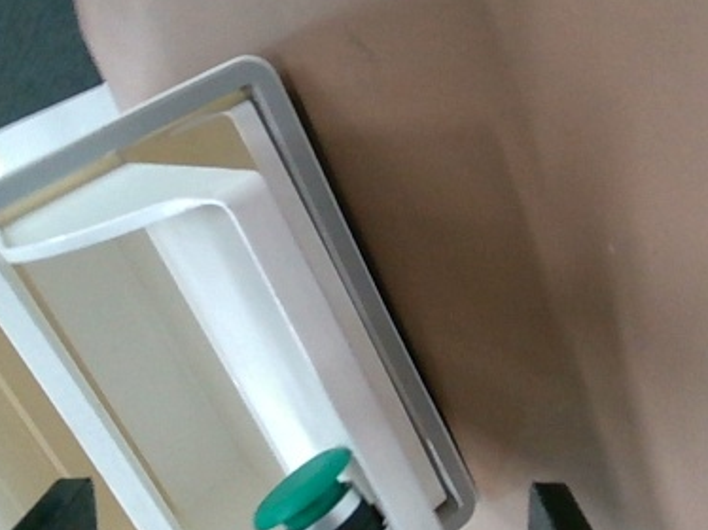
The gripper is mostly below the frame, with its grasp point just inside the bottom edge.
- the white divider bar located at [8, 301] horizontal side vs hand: left
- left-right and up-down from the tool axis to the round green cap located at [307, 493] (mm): left 7, down 29
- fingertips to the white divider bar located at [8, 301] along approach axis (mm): 144
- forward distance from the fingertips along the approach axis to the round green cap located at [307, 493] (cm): 8.0
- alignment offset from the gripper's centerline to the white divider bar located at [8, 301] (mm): left 136, up 26
